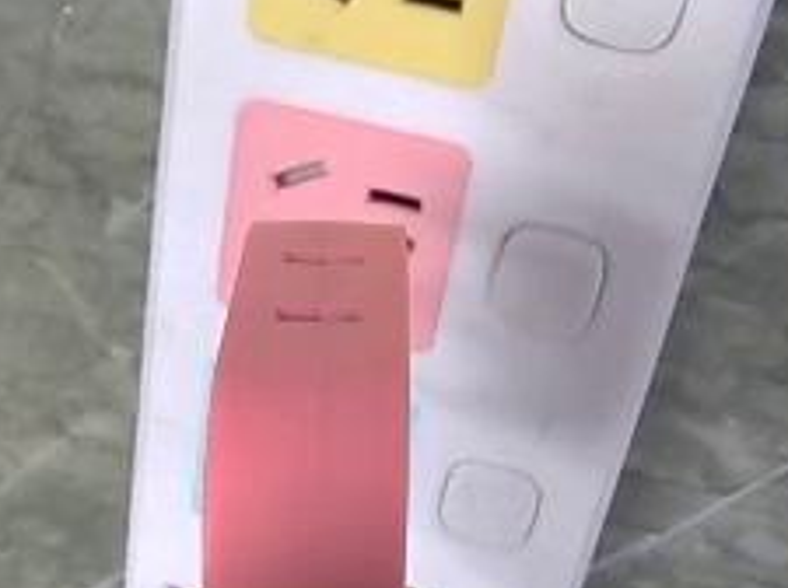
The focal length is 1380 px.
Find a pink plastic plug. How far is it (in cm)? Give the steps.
Location: (309, 383)
Endpoints: (203, 580), (406, 585)
Span in the image = sqrt((406 - 203)^2 + (585 - 580)^2) = 203 px
Real span ≈ 1.7 cm
Distance = focal length * real span / span in the image = 1380 * 1.7 / 203 = 11.6 cm
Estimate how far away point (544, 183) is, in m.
0.191
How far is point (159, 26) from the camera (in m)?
0.220
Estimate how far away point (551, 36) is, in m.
0.180
